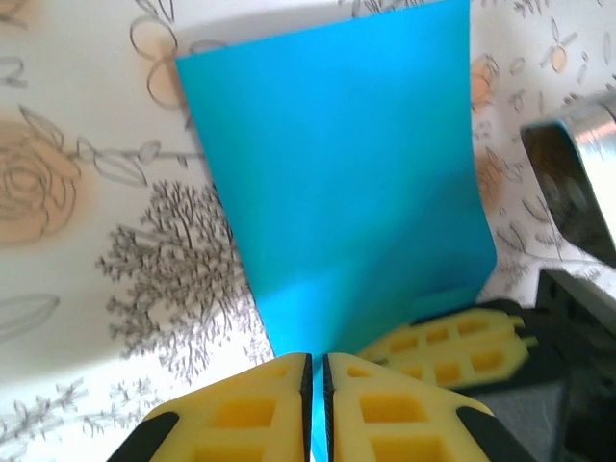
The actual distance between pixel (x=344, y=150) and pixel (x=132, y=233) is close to 6.3 centimetres.
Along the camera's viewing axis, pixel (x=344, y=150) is 11.3 centimetres out.
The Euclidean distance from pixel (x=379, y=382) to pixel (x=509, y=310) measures 7.5 centimetres.
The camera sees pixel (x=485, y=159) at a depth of 14.6 centimetres.
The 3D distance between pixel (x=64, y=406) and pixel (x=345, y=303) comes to 8.4 centimetres.
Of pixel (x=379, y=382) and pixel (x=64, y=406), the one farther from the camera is pixel (x=64, y=406).
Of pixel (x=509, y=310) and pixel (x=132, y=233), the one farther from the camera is pixel (x=509, y=310).
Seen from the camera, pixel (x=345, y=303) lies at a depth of 12.8 centimetres.
